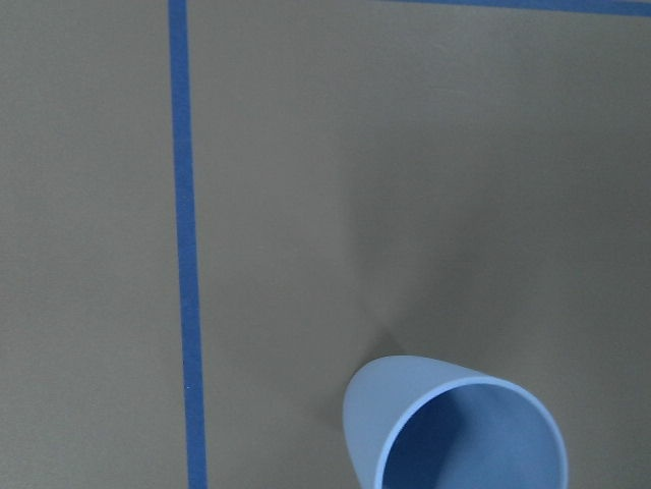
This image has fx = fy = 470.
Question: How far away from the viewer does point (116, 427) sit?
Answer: 25.5 cm from the camera.

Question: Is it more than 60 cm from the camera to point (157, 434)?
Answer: No

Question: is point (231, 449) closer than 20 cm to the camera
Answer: No

